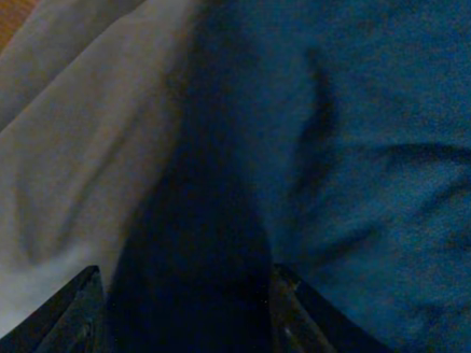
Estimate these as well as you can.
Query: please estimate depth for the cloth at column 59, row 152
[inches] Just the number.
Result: 5.0
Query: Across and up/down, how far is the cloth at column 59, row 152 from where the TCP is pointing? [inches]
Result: left 1.8, up 0.7
